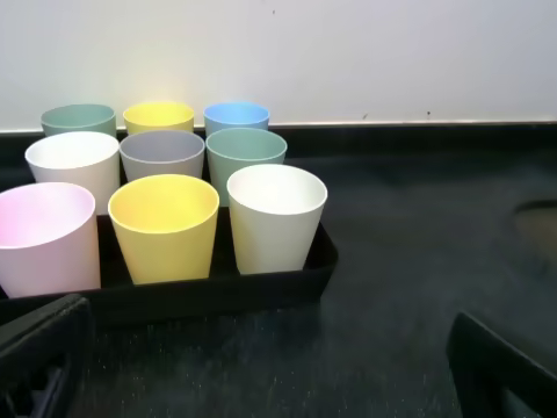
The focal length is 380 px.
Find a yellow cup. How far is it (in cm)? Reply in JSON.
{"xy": [164, 204], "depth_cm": 29.0}
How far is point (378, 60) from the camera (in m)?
0.49
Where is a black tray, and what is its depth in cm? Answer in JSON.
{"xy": [128, 303], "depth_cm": 25.2}
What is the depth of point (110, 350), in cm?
25.2
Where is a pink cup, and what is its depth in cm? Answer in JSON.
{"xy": [30, 228], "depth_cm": 27.2}
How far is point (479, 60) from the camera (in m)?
0.53
